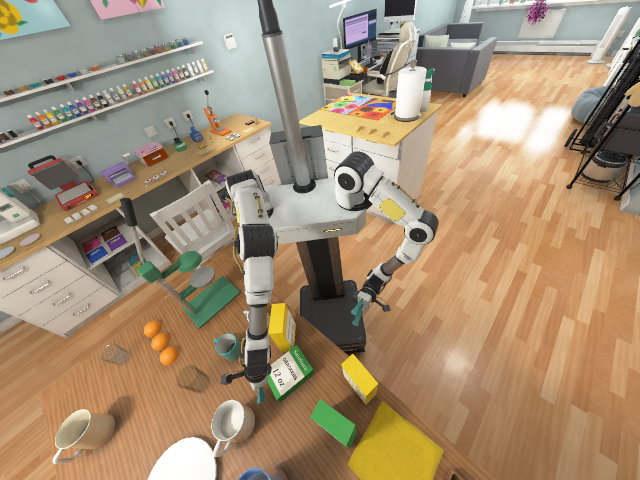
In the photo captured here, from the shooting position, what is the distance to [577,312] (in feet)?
5.294

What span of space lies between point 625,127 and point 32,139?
4573 millimetres

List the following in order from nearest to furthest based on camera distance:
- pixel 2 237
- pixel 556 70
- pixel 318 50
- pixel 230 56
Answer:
pixel 2 237
pixel 230 56
pixel 318 50
pixel 556 70

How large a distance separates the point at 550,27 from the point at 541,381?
6.844 metres

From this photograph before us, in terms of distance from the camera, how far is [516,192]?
2448 millimetres

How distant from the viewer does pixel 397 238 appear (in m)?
2.248

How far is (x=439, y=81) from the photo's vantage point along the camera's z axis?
166.13 inches

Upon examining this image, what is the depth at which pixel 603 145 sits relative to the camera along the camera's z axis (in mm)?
2077

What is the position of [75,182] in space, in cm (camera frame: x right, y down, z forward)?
(-207.9, -48.9, 206.2)

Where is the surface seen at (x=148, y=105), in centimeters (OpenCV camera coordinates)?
(-155.9, -122.3, 220.5)

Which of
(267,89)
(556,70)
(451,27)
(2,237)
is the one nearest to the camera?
(2,237)

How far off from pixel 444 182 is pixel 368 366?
2.140 metres

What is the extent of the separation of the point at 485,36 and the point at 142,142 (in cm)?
727.1

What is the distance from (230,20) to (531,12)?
5.854 m

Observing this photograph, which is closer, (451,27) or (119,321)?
(119,321)

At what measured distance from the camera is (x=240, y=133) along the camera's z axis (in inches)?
94.89

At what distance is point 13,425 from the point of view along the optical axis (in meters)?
1.603

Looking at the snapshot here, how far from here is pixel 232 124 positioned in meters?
2.604

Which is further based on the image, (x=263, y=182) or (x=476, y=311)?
(x=263, y=182)

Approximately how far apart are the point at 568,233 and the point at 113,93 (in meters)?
3.898

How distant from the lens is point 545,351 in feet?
4.882

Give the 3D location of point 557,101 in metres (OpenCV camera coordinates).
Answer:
(3.551, -2.071, 3.626)

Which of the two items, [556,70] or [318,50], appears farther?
[556,70]
